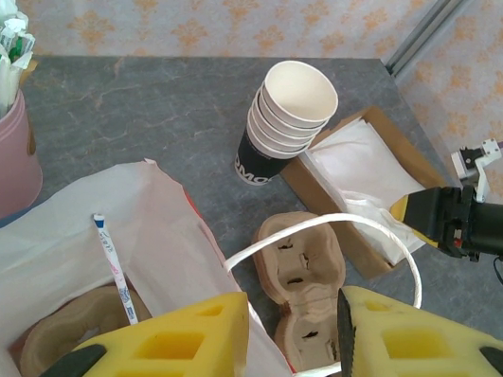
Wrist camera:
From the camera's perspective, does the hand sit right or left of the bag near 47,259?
right
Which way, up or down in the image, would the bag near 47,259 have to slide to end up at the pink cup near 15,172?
up
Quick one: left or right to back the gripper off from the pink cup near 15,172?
right
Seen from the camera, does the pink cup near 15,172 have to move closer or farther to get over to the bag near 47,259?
closer
